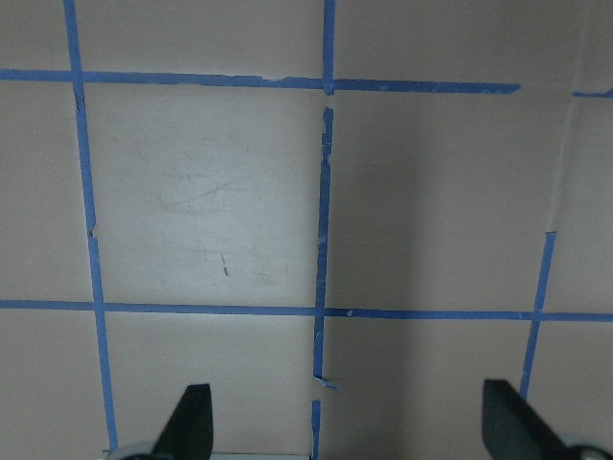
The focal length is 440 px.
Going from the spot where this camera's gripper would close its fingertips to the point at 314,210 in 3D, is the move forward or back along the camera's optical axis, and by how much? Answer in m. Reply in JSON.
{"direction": "forward", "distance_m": 0.299}

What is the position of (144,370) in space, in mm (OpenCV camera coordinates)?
(-188, 158, 507)

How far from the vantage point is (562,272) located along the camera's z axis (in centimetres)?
48.1

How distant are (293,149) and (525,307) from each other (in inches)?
12.09

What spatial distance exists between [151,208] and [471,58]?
34.7cm

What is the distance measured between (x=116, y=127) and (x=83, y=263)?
0.149 meters

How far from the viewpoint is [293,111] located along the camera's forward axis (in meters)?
0.432

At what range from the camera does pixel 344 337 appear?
0.498m

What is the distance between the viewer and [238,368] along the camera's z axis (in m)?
0.507

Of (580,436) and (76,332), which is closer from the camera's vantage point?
(76,332)

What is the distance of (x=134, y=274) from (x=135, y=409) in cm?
17.0

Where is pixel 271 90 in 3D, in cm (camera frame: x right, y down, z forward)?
(-3.6, -13.6, 42.7)

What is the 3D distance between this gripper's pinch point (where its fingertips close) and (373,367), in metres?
0.367

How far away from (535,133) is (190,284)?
387 millimetres

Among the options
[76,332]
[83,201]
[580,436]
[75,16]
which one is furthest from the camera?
[580,436]

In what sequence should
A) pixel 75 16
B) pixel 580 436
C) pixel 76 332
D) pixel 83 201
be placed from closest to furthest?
pixel 75 16 < pixel 83 201 < pixel 76 332 < pixel 580 436

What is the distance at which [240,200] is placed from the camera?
17.92 inches

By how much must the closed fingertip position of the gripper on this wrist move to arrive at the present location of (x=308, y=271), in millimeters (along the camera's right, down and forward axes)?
(-13, -15, 317)

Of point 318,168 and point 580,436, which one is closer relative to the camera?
point 318,168

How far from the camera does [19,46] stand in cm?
41.3

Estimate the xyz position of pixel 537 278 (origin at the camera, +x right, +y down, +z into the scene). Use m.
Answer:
(0.248, 0.051, 0.482)

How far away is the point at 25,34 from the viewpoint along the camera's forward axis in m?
0.411

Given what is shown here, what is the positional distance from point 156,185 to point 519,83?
37.0 centimetres

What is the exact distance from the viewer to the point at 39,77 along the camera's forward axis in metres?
0.421

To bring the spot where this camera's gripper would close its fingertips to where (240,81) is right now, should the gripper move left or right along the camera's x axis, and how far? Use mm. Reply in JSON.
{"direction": "left", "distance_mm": 78}

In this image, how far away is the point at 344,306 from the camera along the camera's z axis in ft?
1.601

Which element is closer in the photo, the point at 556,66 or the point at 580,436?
the point at 556,66
